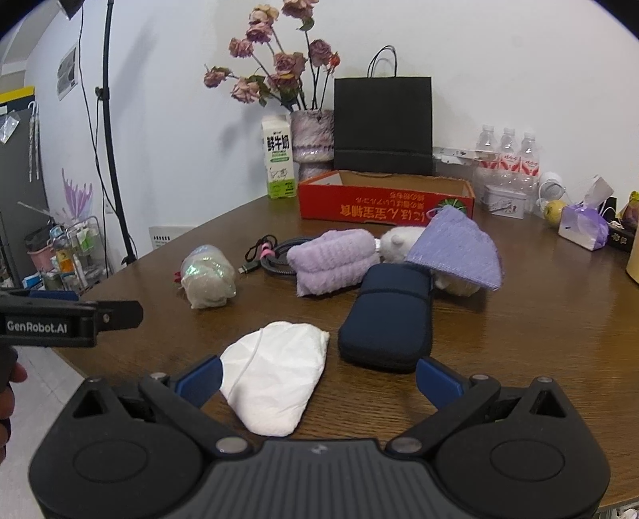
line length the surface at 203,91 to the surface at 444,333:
109.8 centimetres
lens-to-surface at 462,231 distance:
30.5 centimetres
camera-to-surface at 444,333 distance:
24.8 centimetres
